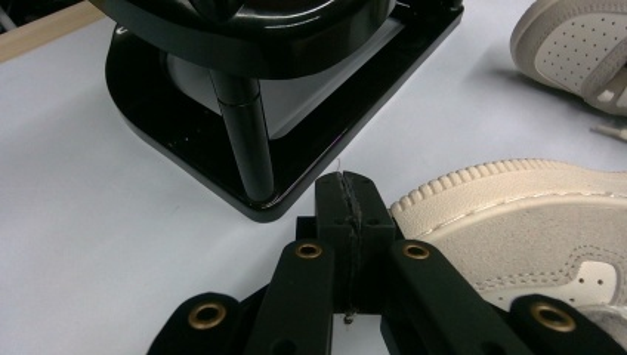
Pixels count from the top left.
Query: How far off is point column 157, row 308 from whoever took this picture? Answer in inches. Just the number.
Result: 5.8
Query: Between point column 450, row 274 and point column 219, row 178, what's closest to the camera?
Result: point column 450, row 274
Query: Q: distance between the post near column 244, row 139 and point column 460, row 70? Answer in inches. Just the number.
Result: 7.8
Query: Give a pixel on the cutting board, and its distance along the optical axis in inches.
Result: no cutting board in this image
